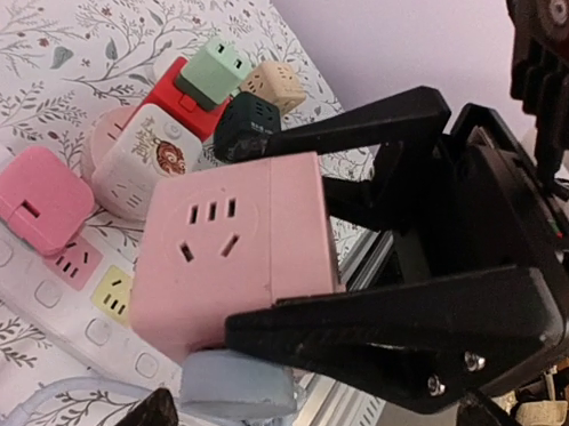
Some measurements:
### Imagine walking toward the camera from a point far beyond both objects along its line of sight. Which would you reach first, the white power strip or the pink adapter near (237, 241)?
the white power strip

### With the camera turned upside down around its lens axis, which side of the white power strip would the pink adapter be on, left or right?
left

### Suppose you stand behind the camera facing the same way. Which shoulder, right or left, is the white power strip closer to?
left

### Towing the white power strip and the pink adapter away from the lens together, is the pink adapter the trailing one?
yes

